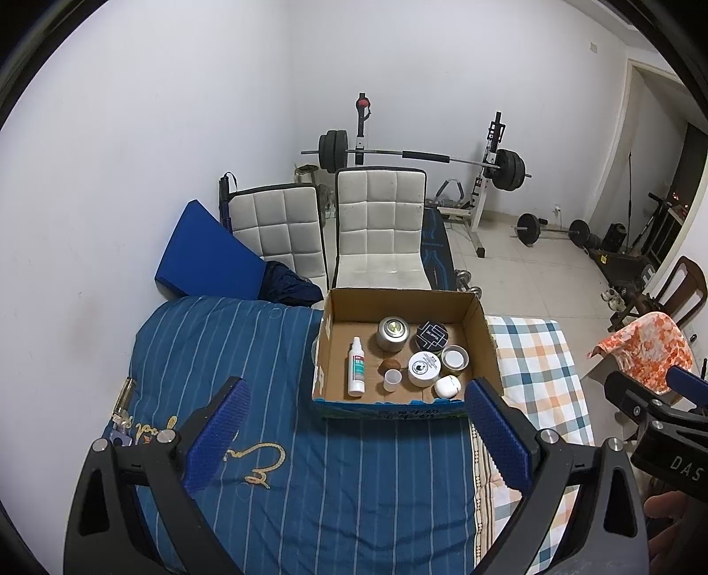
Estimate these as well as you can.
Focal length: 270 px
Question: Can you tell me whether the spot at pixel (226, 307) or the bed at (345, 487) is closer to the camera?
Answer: the bed at (345, 487)

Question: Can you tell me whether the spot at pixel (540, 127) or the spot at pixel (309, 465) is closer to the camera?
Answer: the spot at pixel (309, 465)

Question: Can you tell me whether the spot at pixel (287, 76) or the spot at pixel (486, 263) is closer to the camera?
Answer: the spot at pixel (287, 76)

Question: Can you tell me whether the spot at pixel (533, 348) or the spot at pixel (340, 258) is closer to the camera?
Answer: the spot at pixel (533, 348)

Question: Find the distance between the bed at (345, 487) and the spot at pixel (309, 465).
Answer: 3.0 inches

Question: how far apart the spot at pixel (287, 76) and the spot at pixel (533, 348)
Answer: 78.8 inches

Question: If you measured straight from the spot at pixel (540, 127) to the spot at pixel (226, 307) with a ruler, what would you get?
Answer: 98.8 inches

